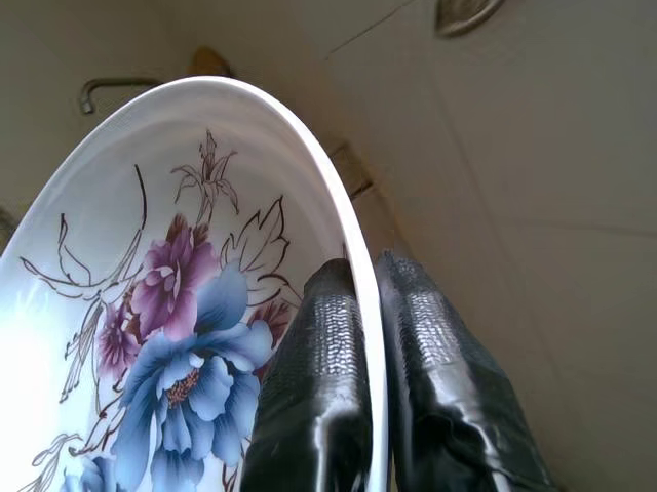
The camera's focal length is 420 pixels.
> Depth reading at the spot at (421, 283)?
Its depth is about 7cm.
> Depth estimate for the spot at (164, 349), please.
Somewhere near 15cm.
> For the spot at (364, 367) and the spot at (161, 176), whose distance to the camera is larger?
My answer is the spot at (161, 176).
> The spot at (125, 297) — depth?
Estimated at 17cm.
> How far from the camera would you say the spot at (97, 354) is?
Close to 17cm.
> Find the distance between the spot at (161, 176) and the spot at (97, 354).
Looks like 8cm.
